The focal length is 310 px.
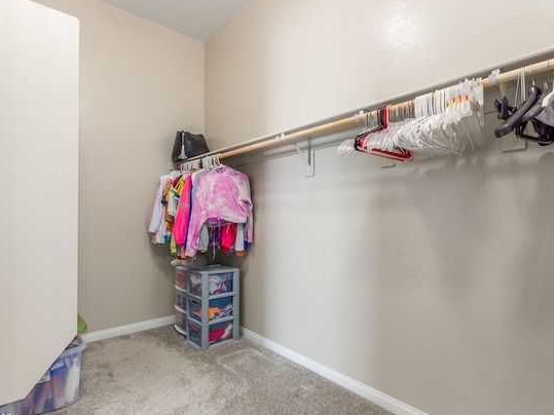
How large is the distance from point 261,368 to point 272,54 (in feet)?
7.57

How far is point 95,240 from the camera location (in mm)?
2745

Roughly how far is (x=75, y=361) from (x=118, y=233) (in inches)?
50.4

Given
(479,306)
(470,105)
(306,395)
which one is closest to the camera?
(470,105)

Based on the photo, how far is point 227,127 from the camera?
3.00 m

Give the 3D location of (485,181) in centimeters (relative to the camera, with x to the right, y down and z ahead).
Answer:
(92, -11, 134)

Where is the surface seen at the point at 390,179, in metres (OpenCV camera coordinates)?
(0.62, -0.15, 1.68)

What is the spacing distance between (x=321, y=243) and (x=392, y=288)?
542 millimetres

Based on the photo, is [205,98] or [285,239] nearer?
[285,239]

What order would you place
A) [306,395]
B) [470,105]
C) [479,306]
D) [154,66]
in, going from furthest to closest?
[154,66], [306,395], [479,306], [470,105]

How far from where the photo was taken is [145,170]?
300 centimetres

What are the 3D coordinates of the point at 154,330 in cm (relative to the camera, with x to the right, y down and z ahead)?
(-112, 113, 291)

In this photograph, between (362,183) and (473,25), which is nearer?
(473,25)

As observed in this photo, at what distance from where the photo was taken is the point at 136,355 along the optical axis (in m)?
2.36

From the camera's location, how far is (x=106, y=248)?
9.17 ft

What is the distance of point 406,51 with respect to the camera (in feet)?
5.33

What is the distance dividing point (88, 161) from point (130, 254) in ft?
2.85

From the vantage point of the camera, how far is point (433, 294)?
58.6 inches

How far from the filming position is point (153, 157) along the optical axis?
3052mm

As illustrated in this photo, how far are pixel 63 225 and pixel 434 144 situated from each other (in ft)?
5.81

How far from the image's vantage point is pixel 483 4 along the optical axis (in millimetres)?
1356

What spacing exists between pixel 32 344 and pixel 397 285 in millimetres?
1759

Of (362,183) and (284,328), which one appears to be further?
(284,328)
